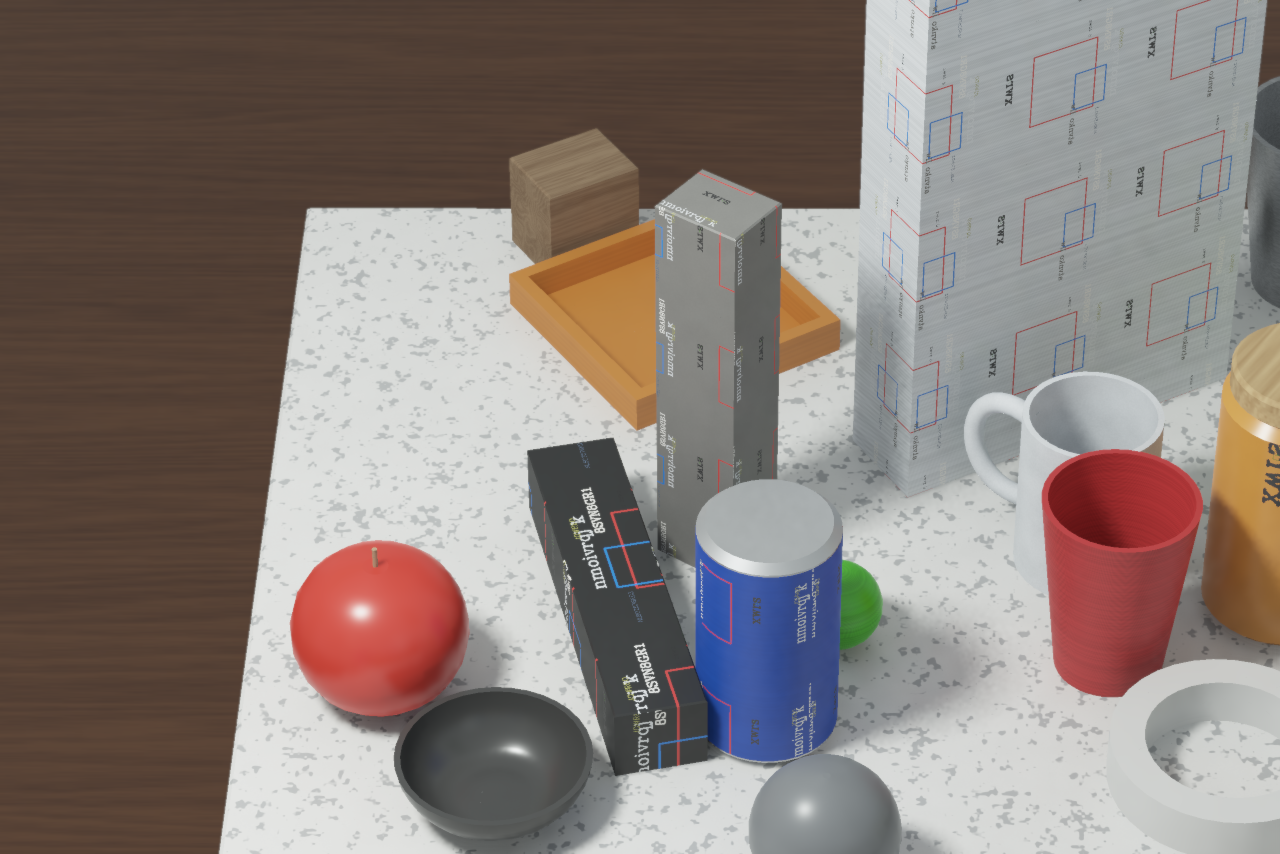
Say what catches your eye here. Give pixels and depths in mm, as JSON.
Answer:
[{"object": "cup", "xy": [1116, 564], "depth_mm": 1781}]

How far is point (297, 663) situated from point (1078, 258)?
1.413 ft

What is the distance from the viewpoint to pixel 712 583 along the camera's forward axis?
5.758 feet

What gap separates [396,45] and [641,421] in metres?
1.556

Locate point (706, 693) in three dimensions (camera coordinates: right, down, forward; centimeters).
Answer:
(3.0, 12.2, 180.2)

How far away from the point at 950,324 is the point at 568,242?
27.0cm

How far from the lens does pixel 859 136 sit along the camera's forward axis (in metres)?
3.388

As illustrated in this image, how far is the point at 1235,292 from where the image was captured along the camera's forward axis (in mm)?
2090

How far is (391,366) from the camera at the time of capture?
204.6cm

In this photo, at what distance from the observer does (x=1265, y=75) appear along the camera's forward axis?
3455 mm

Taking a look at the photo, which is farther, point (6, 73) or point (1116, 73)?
point (6, 73)

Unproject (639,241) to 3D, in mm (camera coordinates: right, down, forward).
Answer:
(0, -99, 2104)

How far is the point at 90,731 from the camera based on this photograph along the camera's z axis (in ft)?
9.243

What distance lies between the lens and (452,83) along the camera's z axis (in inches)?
136.10

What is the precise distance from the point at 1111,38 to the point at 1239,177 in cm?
13.9

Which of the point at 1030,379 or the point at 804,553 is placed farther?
the point at 1030,379

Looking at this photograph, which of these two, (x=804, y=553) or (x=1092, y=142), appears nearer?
(x=804, y=553)

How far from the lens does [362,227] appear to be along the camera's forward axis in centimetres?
214.2
